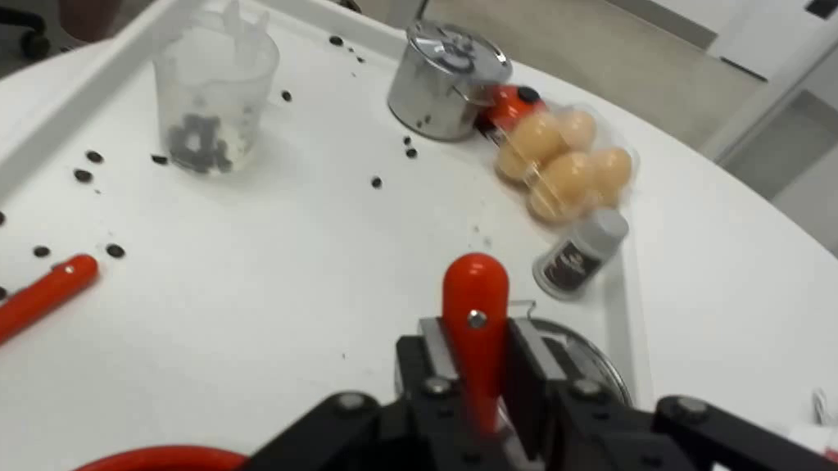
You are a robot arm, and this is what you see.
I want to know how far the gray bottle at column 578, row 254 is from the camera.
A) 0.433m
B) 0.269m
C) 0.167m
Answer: A
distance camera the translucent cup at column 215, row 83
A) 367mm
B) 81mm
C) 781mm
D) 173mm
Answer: A
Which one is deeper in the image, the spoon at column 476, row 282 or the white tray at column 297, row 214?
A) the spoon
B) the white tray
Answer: B
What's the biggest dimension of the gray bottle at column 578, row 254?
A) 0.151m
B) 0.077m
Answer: B
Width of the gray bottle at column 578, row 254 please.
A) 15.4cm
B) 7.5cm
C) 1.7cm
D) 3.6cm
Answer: D
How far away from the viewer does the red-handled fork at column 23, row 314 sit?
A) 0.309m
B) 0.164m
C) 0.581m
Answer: A
